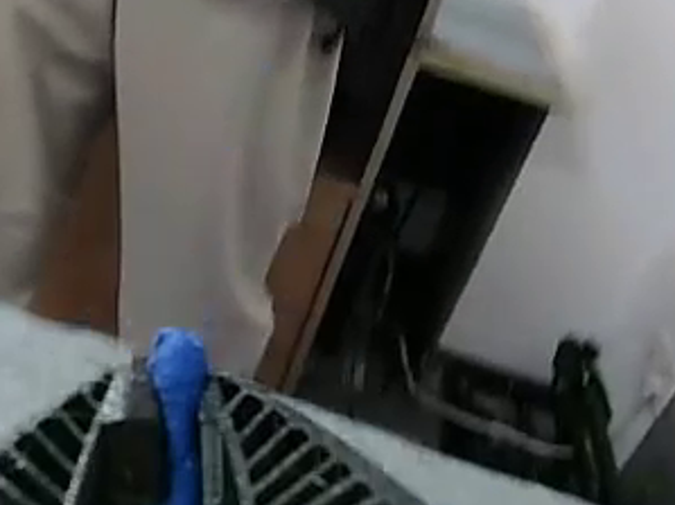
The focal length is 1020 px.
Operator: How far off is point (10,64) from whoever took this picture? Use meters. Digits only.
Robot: 0.84
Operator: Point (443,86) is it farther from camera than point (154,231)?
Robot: yes
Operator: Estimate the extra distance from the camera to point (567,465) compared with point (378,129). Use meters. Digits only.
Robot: 0.29
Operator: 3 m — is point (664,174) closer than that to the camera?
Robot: yes
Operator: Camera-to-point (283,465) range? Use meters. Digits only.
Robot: 0.11
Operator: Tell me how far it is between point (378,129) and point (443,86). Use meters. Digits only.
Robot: 0.31
